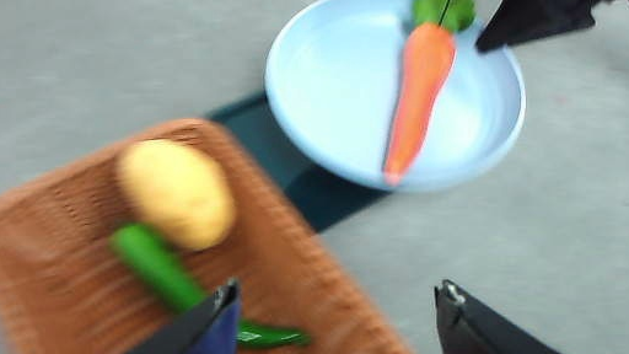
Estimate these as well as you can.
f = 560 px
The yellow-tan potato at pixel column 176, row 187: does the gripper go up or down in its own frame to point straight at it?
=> down
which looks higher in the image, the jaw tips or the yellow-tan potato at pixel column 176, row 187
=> the yellow-tan potato at pixel column 176, row 187
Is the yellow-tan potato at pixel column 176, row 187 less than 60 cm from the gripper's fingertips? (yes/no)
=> yes
